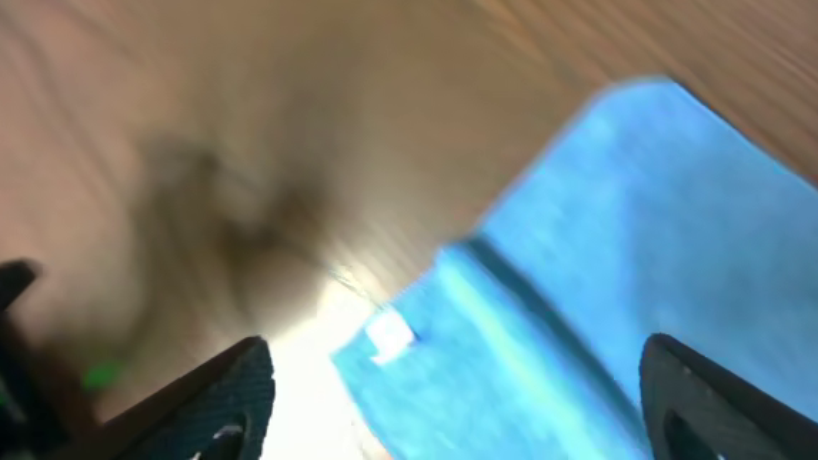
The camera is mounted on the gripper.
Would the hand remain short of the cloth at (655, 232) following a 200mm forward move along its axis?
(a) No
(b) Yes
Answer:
a
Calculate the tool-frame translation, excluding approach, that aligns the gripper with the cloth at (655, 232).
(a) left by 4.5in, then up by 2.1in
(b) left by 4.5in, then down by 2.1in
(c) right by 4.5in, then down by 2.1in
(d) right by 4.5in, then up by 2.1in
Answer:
c
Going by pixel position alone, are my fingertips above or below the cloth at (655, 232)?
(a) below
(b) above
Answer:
a
